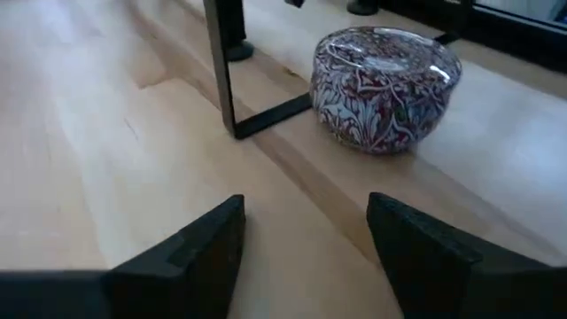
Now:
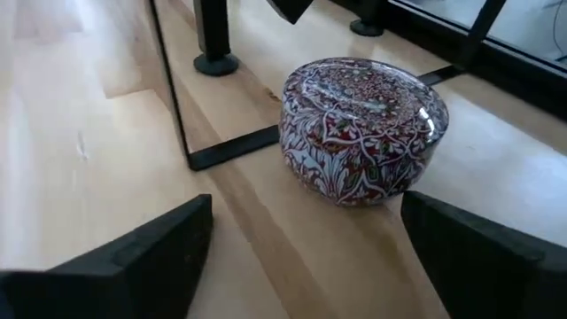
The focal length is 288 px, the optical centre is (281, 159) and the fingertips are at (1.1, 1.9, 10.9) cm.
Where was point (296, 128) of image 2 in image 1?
[332, 83]
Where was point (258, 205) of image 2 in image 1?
[301, 159]
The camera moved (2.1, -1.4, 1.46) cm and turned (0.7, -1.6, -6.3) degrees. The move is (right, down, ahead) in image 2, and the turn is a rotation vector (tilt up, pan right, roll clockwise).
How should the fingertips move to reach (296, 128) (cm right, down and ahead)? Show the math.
In image 1: (332, 83)
Lens distortion: small
With the camera's turn undone = (332, 83) rotated by (-0.7, 1.6, 6.3) degrees = (348, 93)
Disparity in x = 348 − 296 = 52 px
Pixels from centre = 348 − 281 = 67 px
Depth = (focal length × move right − pixels from centre × move ahead) / disparity = (288 × 2.1 − 67 × 1.46) / 52 = (604.8 − 97.82) / 52 = 506.98 / 52 = 9.7 cm
Right of the camera = (x − centre x) × depth / focal length = (296 − 281) × 9.7 / 288 = 0.5 cm
Down from the camera = (y − centre y) × depth / focal length = (128 − 159) × 9.7 / 288 = -1.0 cm
From the fingertips = (right, down, depth) − fingertips = (0.5, -1.0, 9.7) − (1.1, 1.9, 10.9) = (-0.6, -2.9, -1.2) cm
Between the fingers? no
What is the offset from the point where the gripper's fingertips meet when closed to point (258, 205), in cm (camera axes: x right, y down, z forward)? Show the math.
In image 1: (301, 159)
Lens distortion: small
With the camera's turn undone = (301, 159) rotated by (-0.7, 1.6, 6.3) degrees = (309, 165)
Disparity in x = 309 − 258 = 51 px
Pixels from centre = 309 − 281 = 28 px
Depth = (focal length × move right − pixels from centre × move ahead) / disparity = (288 × 2.1 − 28 × 1.46) / 51 = (604.8 − 40.88) / 51 = 563.92 / 51 = 11.1 cm
Right of the camera = (x − centre x) × depth / focal length = (258 − 281) × 11.1 / 288 = -0.9 cm
Down from the camera = (y − centre y) × depth / focal length = (205 − 159) × 11.1 / 288 = 1.8 cm
From the fingertips = (right, down, depth) − fingertips = (-0.9, 1.8, 11.1) − (1.1, 1.9, 10.9) = (-2.0, -0.1, 0.2) cm
Between the fingers? yes
